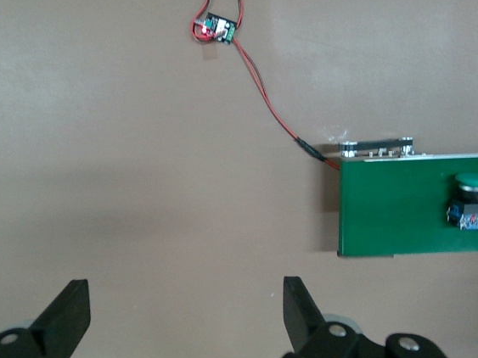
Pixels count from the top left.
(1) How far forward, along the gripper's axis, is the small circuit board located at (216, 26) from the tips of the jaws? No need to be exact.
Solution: Only counting the approach direction, the small circuit board is forward of the fingertip plane by 371 mm.
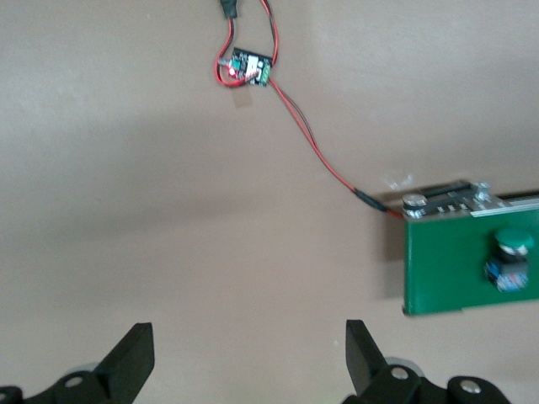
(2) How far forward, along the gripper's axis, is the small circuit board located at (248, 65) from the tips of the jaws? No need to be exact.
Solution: Only counting the approach direction, the small circuit board is forward of the fingertip plane by 255 mm.
